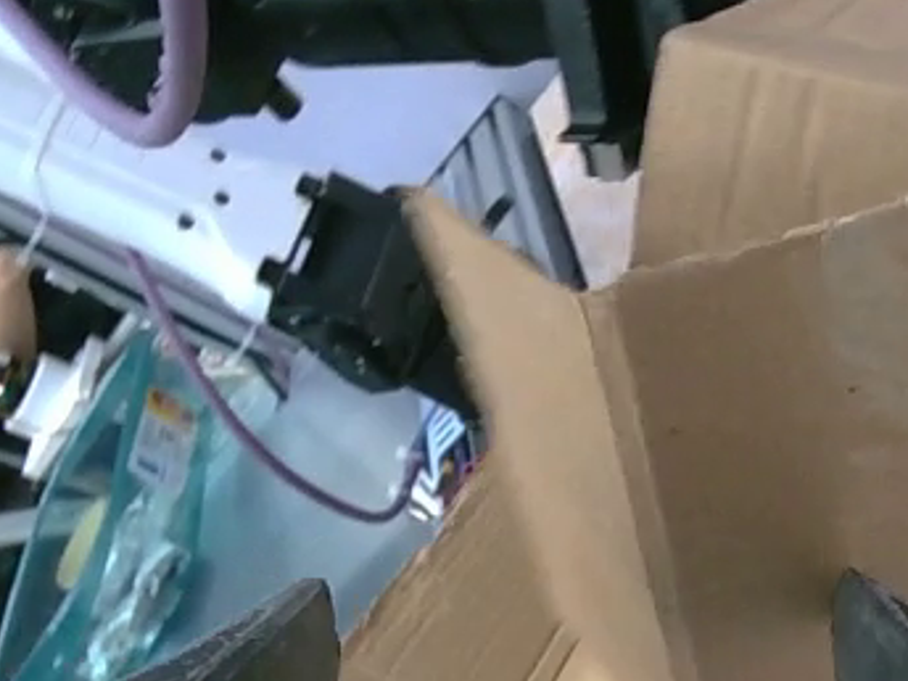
Whether the box near (851,365) is to the gripper's right. Write 1 for yes and 0 for no.
=> 1
How far into the scene is the box near (851,365), counting from the camera? Round it.
=> I'd say 13 cm.
